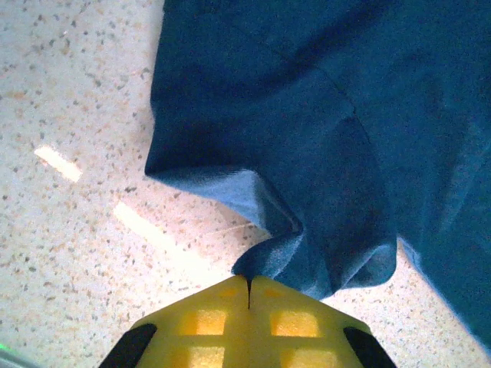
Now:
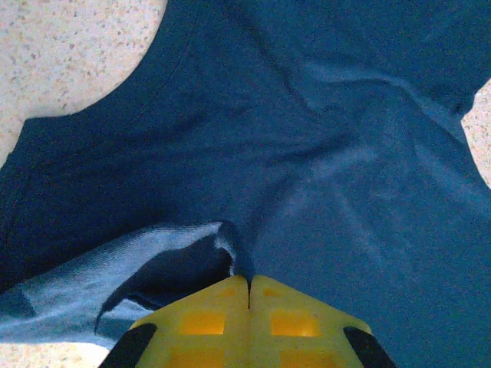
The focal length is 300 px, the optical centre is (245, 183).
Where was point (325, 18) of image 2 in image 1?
out of view
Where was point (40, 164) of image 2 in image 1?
out of view
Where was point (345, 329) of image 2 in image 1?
on the gripper
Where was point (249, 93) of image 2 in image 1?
out of view
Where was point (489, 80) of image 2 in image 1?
out of view
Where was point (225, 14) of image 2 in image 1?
out of view
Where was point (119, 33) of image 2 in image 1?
out of view
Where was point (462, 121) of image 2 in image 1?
out of view
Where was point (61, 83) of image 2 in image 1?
out of view
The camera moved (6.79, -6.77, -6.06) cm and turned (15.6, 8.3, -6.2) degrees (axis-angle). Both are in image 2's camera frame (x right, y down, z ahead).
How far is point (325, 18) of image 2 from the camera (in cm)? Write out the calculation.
Same point in image 1: out of view, so can't triangulate
Depth ≈ 25.3 cm
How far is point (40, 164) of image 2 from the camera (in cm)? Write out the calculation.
Same point in image 1: out of view, so can't triangulate
Depth ≈ 20.1 cm
